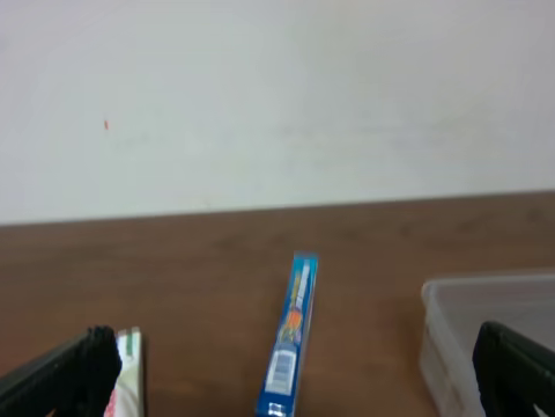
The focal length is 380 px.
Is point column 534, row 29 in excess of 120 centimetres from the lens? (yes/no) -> no
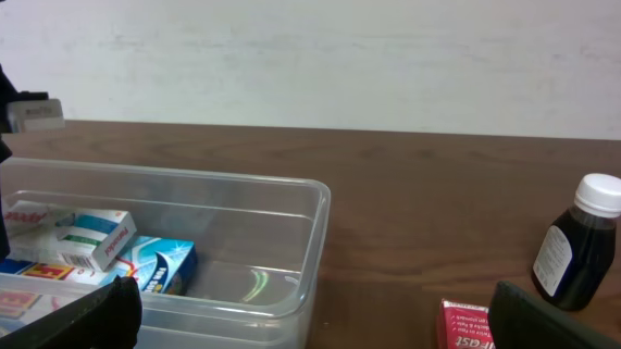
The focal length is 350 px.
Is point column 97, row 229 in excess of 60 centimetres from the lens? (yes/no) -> no
